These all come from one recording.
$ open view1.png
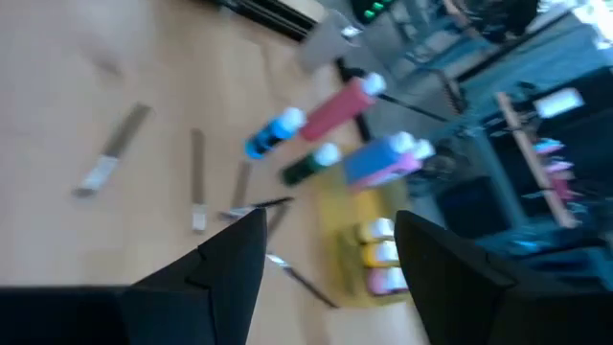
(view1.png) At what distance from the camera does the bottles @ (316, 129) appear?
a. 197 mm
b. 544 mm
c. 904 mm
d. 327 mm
b
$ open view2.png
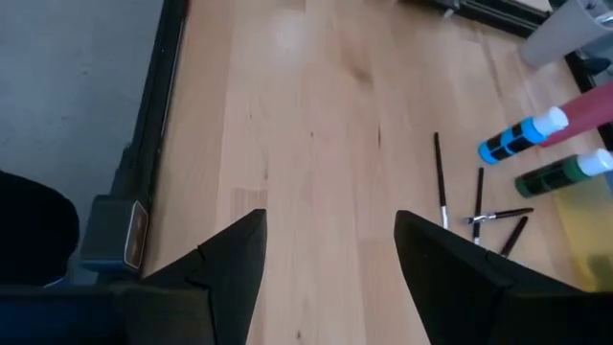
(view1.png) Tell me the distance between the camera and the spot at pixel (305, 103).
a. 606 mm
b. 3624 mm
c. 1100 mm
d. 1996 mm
a
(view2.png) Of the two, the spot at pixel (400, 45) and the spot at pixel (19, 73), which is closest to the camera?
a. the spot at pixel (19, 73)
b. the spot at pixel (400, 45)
b
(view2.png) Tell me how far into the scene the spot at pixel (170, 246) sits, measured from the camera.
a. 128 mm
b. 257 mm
b
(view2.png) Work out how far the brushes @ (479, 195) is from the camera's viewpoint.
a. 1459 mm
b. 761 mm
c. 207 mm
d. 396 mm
d
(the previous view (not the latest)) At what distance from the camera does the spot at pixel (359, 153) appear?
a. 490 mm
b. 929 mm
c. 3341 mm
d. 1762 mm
a
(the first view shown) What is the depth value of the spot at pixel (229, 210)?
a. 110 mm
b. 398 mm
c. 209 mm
b
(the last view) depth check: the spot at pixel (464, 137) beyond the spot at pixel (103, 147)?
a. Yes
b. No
b
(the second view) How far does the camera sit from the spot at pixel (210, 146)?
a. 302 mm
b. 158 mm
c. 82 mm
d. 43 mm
a
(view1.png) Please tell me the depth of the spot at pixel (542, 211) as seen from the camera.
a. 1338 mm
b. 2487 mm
b
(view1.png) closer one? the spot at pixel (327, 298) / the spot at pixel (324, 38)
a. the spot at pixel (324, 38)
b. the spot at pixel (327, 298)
b
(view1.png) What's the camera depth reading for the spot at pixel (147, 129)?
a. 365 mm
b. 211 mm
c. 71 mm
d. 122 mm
a
